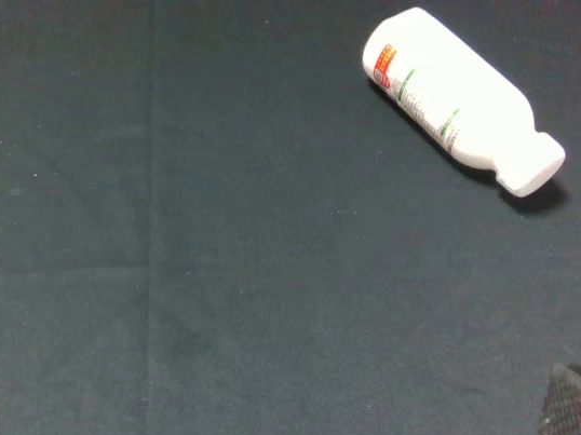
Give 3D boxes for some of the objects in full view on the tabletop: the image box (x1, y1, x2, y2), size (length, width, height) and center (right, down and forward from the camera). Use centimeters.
- white plastic bottle: [363, 8, 565, 196]; [15.1, 5.0, 5.0]; [11.2, -7.2, 46.7] cm

